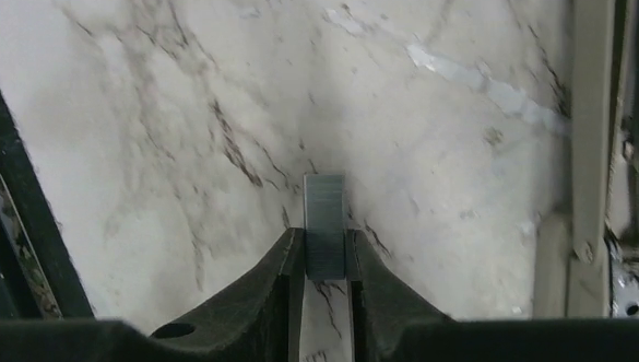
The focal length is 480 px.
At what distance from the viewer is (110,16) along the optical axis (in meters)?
0.152

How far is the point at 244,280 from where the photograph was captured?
0.101 metres

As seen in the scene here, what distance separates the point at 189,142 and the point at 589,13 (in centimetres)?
12.4

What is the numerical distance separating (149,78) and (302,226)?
0.224 feet

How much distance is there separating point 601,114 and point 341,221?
0.264 ft

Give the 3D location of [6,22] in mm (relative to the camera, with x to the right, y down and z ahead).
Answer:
(-100, -51, 156)

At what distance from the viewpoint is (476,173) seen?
148 millimetres

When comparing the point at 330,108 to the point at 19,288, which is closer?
the point at 330,108

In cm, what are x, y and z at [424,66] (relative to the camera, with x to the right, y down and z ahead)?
(3.2, -3.5, 14.4)

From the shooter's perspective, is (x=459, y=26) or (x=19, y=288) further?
(x=19, y=288)

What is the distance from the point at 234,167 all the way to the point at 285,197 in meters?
0.019

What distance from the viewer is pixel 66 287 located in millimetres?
170

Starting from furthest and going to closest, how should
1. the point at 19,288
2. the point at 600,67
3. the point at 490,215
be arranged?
the point at 19,288, the point at 490,215, the point at 600,67

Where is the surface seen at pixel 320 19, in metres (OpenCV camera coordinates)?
(0.000, -0.050, 0.145)

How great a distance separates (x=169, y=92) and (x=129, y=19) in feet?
0.084

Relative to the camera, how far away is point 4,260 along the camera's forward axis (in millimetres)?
171

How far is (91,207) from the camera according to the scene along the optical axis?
16.2cm

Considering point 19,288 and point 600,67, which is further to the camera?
point 19,288

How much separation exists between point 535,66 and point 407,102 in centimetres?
4.0

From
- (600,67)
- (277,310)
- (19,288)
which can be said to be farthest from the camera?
(19,288)

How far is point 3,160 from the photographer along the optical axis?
168mm

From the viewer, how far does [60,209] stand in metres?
0.163

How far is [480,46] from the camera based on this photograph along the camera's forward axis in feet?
0.465
